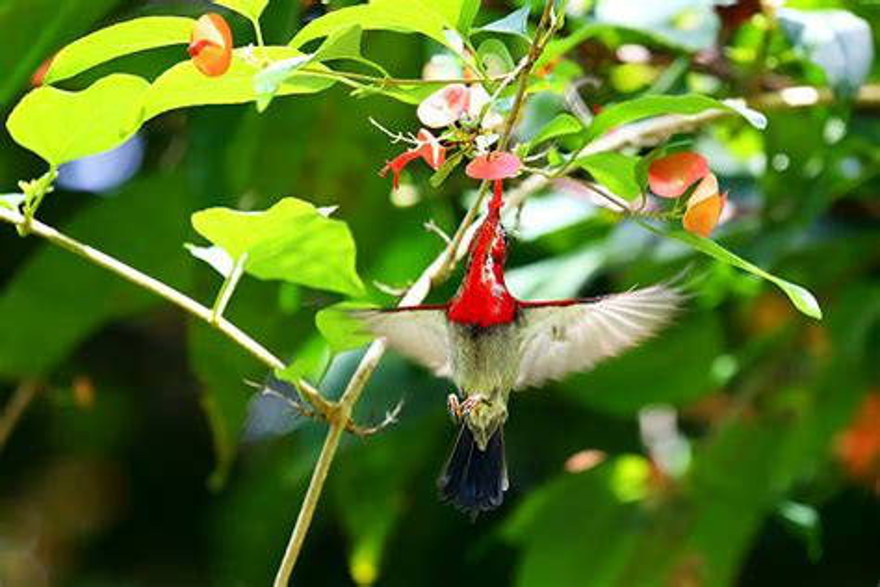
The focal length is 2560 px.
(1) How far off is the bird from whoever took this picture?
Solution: Approx. 78.3cm.
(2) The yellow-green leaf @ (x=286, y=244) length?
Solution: Approx. 5.0cm.
